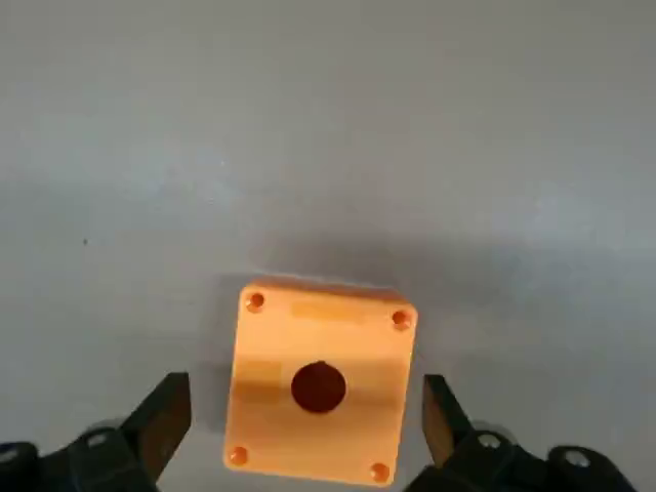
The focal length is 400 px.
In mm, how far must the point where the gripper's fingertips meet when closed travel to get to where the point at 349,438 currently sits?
29

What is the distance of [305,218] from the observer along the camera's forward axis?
185 mm

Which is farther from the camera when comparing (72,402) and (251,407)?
(72,402)

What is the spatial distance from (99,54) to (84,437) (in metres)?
0.164

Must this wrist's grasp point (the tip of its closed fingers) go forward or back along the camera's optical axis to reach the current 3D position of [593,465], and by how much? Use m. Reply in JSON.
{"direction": "back", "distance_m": 0.070}

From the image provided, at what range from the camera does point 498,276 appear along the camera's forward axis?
0.189 metres

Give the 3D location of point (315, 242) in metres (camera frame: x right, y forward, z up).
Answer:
(-0.007, 0.186, 0.004)

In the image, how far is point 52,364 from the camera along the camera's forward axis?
0.616 feet

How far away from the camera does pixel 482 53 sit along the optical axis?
18.2 cm

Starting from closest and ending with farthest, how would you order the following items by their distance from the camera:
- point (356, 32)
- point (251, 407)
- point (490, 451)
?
point (490, 451) < point (251, 407) < point (356, 32)

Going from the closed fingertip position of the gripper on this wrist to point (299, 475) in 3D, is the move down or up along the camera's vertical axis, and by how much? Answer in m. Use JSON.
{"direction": "down", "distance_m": 0.040}

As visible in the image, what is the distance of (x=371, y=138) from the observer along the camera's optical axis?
0.602 ft

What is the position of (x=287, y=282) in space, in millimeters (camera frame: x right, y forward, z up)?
(-19, 177, -14)

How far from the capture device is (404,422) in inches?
7.59

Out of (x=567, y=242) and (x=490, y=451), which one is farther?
(x=567, y=242)

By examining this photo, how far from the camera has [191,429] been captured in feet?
0.628

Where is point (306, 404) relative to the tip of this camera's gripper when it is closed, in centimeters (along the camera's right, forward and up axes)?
(-0.1, 0.5, -1.1)

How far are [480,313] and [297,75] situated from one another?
140mm

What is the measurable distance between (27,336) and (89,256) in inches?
1.93

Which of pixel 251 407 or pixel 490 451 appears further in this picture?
pixel 251 407

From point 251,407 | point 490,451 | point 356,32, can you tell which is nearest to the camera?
point 490,451

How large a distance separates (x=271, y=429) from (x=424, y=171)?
0.131 meters

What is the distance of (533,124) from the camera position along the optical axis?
184mm

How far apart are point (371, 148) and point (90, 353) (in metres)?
0.164

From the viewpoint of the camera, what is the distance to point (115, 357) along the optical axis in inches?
7.41

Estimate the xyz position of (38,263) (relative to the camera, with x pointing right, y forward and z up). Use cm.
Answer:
(-13.7, 18.5, -0.6)

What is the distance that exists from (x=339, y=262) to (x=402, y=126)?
69 millimetres
